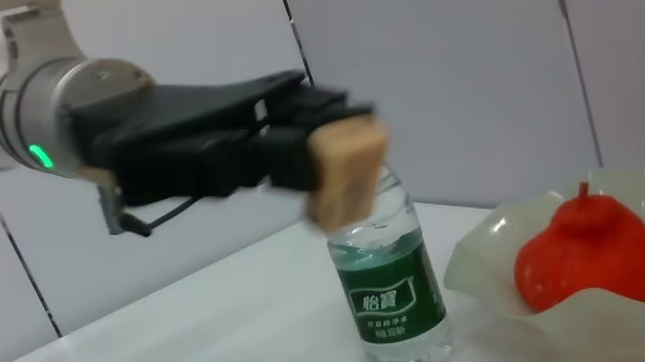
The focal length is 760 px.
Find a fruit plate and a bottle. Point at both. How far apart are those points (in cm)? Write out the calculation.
Fruit plate: pixel (596, 323), depth ≈ 40.5 cm
Bottle: pixel (379, 254), depth ≈ 46.7 cm
Gap in the image plane ≈ 11.1 cm
Depth gap = 46.7 - 40.5 = 6.2 cm
Total distance = sqrt(gap in the image plane^2 + depth gap^2) = sqrt(11.1^2 + 6.2^2) = 12.7 cm
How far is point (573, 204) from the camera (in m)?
0.479
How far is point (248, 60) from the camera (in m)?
0.905
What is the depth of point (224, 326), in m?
0.712
